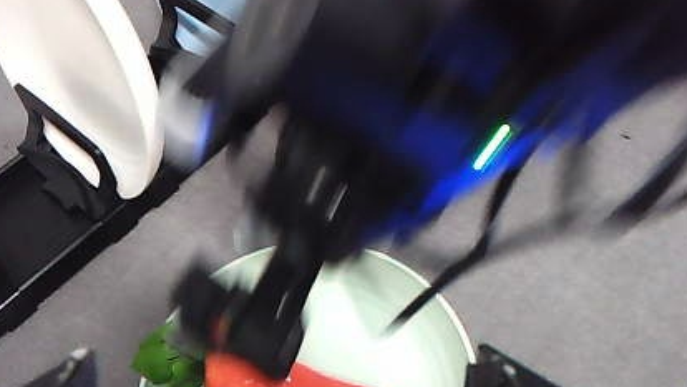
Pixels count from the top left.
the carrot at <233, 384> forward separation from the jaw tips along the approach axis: 25.8 centimetres
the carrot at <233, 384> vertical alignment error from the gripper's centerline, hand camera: Down 16.8 centimetres
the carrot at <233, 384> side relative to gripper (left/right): Left
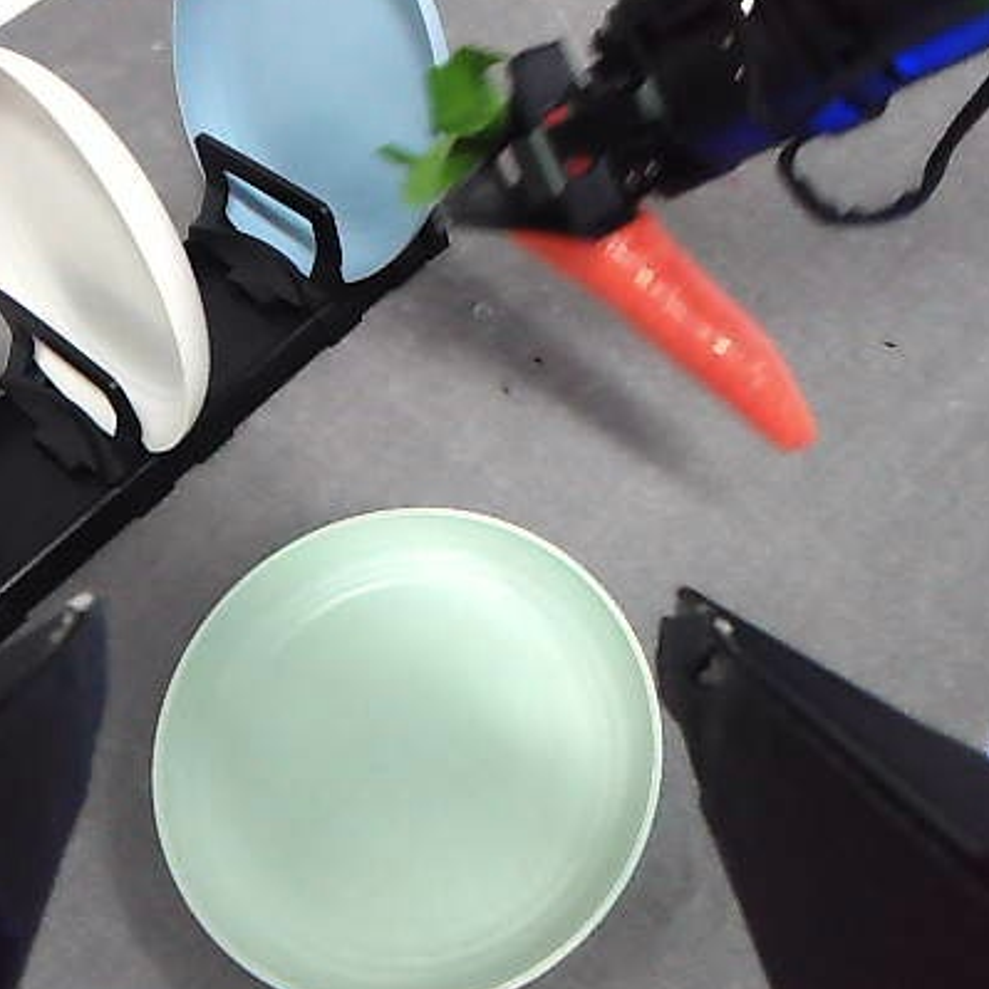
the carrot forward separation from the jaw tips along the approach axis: 27.9 centimetres
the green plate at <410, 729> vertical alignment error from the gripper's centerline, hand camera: Down 21.9 centimetres
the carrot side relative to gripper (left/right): Right
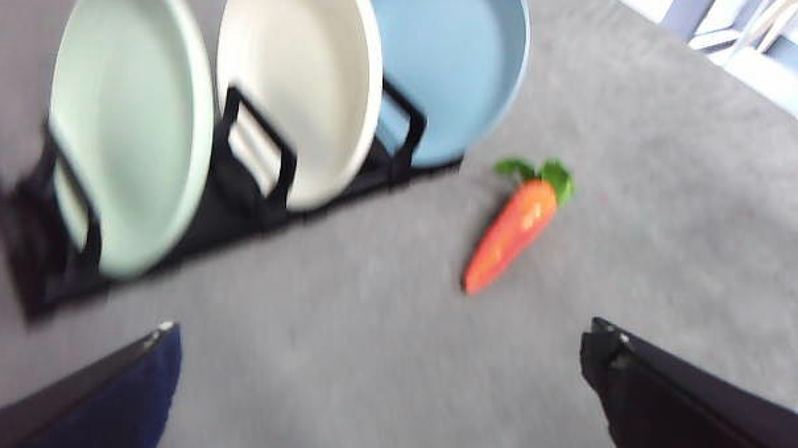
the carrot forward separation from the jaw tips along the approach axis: 40.7 centimetres
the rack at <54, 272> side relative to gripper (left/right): Left
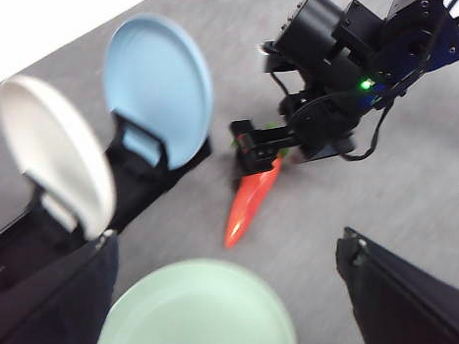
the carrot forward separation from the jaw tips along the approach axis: 39.8 centimetres
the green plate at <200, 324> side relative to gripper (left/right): Left
